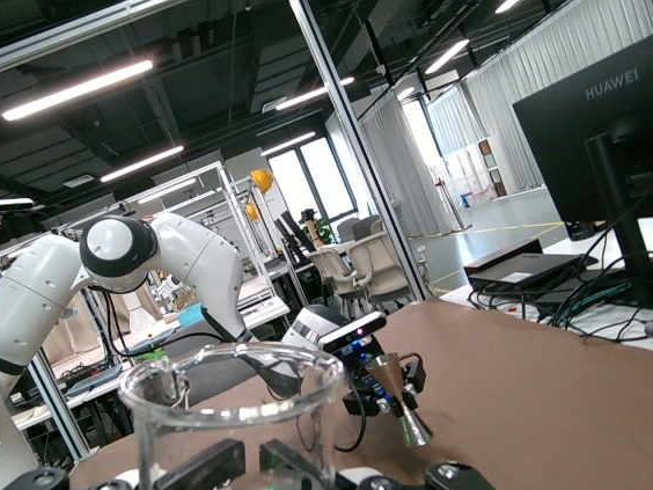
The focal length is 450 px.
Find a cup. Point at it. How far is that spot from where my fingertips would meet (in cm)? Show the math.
Where the fingertips would meet: pixel (255, 441), depth ≈ 16.4 cm
Cup: pixel (237, 470), depth ≈ 9.2 cm
Forward = object depth − fingertip depth = 9.2 − 16.4 = -7.2 cm
Right of the fingertips ≈ 0.1 cm
Down from the fingertips ≈ -2.0 cm
Total distance = √(forward² + right² + down²) = √((-7.2)² + 0.1² + (-2.0)²) = 7.5 cm
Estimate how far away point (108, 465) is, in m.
1.193
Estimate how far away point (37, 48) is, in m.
1.244
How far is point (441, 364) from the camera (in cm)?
93.8
